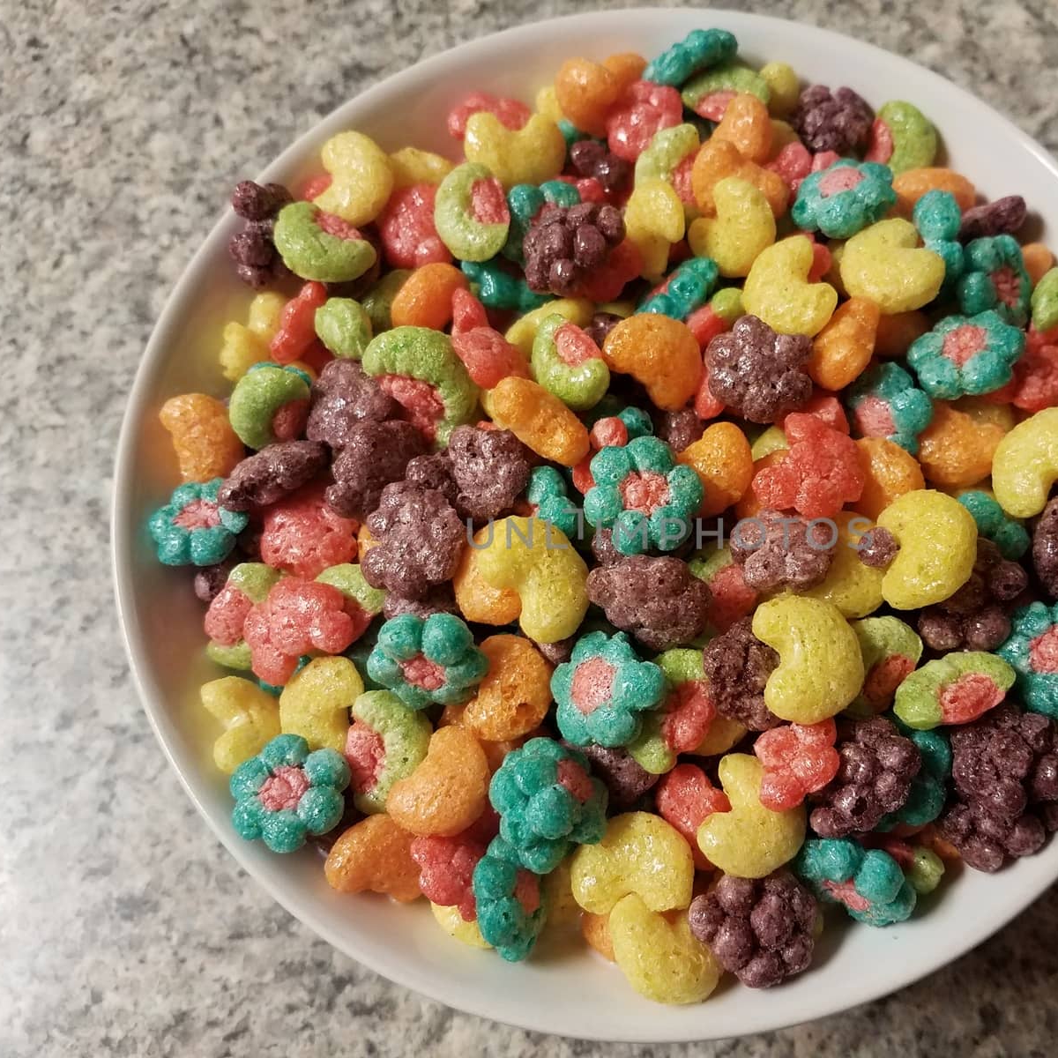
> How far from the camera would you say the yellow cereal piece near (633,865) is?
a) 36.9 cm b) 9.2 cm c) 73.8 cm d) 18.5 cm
d
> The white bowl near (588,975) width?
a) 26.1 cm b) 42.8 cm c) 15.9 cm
c
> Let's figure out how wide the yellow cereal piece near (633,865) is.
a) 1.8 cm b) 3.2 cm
a
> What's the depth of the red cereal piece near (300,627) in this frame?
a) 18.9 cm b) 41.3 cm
a
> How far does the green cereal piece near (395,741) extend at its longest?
1.7 cm
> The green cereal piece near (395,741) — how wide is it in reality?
1.1 cm
